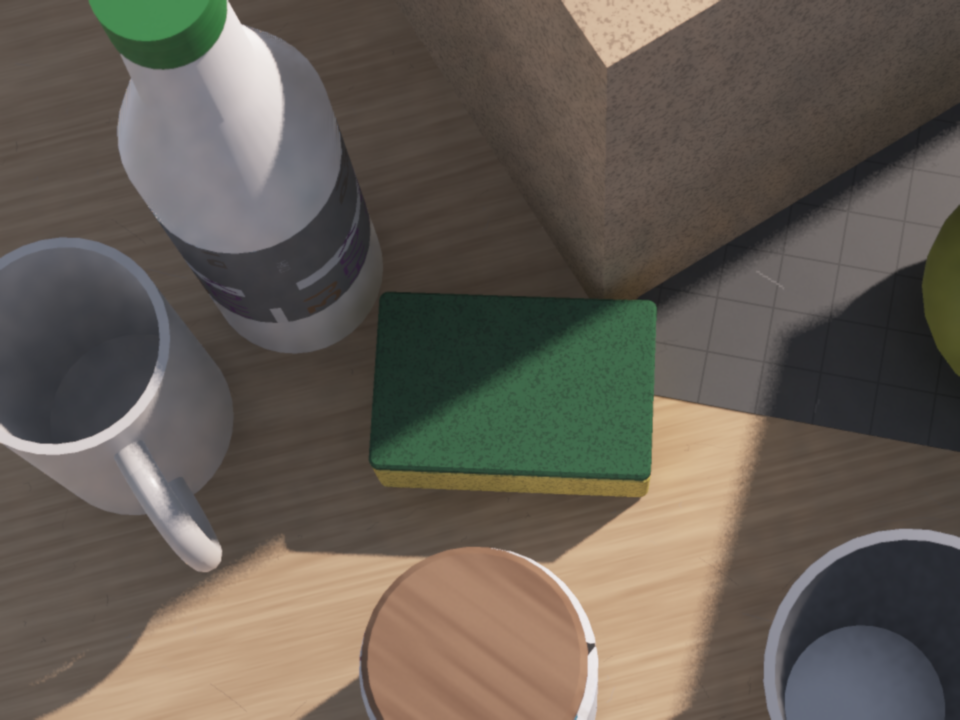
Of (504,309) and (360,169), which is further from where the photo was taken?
(360,169)

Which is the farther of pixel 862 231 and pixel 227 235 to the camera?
pixel 862 231

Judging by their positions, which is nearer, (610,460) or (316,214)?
(316,214)

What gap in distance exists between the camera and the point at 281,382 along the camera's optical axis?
2.186 feet

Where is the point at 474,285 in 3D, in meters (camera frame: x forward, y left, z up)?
(0.671, 0.002, 0.026)

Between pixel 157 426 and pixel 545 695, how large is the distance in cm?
15.1

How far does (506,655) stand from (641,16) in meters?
0.17

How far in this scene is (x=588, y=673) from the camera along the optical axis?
20.55 inches

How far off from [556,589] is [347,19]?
0.884 ft

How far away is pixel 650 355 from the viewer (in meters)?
0.62

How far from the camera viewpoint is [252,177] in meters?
0.52

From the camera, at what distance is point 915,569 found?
56.3 centimetres

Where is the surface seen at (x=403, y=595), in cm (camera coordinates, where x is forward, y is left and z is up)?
(51.2, 2.0, -6.2)

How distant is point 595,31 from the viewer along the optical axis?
17.91 inches

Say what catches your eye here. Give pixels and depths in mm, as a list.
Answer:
- sponge (514, 393): 623 mm
- bottle (245, 170): 518 mm

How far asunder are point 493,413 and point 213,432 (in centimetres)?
9.3

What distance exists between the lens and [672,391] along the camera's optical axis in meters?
0.66

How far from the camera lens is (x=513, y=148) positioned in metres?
0.64
